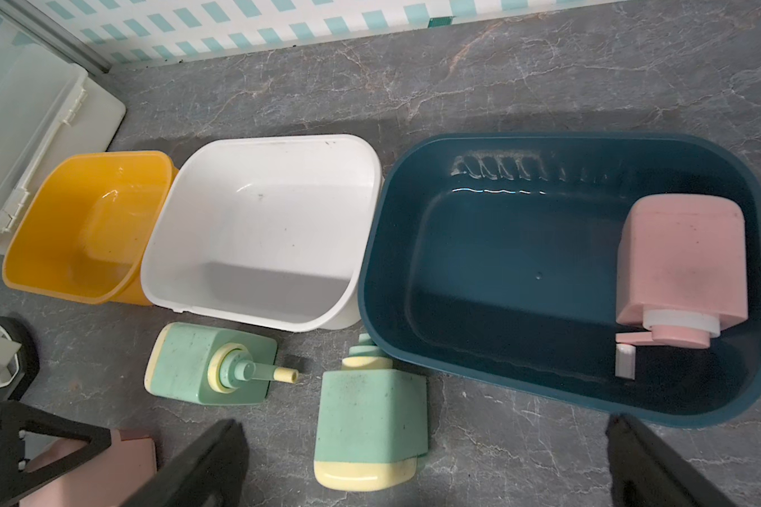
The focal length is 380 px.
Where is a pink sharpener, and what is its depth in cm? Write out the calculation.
Position in the image: (683, 290)
Opposite edges: (681, 194), (681, 347)
Size in pixels = 347 - 194 = 153 px
Real size ≈ 7.9 cm
Distance = focal length · real size / size in pixels = 380 · 7.9 / 153 = 19.6 cm
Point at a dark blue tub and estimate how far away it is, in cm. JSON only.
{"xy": [488, 285], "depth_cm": 31.6}
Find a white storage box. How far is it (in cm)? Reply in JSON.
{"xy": [256, 248], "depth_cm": 41.7}
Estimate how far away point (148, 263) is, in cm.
37.3
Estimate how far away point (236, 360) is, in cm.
29.7
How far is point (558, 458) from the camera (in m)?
0.260
